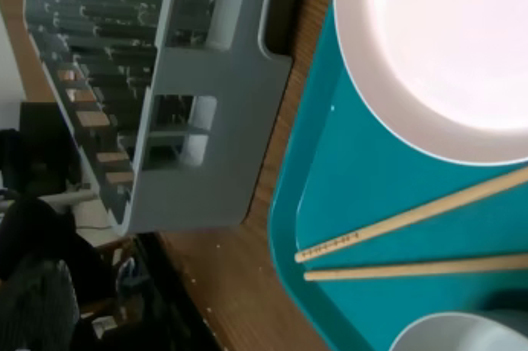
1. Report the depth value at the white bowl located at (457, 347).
23.2cm
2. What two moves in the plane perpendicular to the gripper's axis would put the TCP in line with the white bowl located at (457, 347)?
right: 6.9cm; down: 12.9cm
